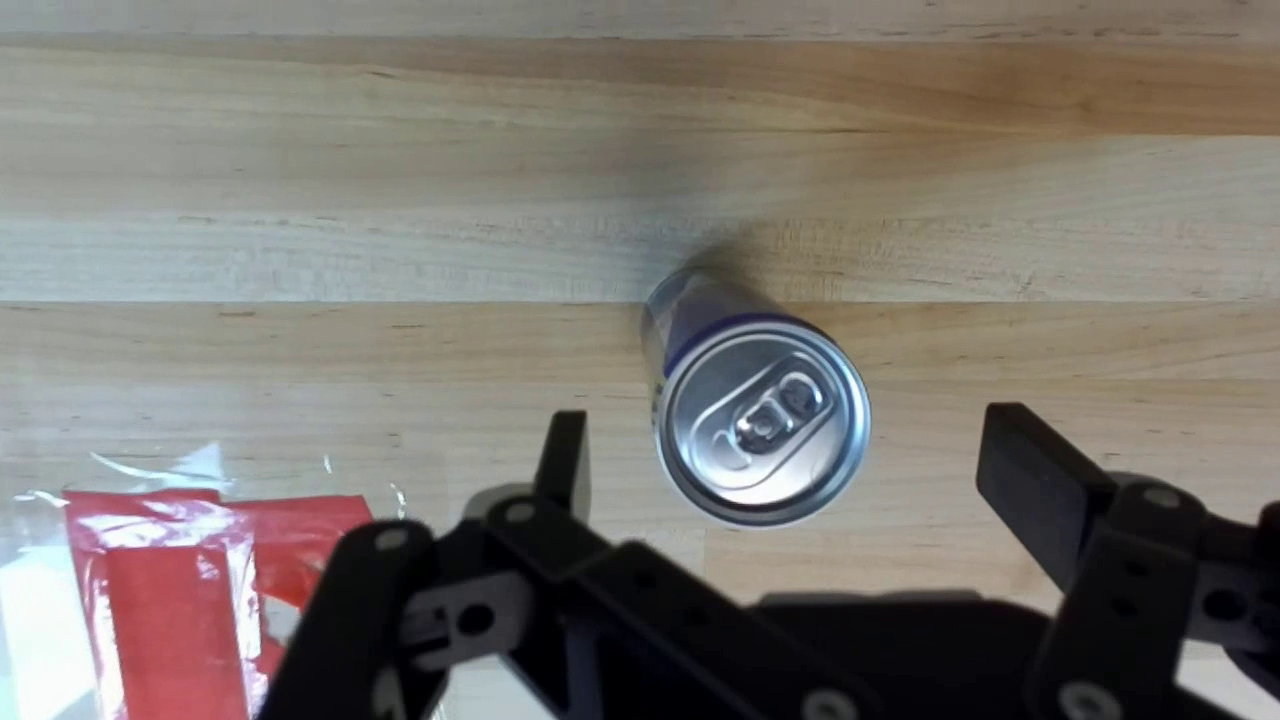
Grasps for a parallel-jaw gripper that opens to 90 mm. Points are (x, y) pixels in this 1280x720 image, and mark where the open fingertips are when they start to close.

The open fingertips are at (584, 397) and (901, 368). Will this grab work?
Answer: Yes

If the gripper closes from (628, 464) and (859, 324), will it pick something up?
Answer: Yes

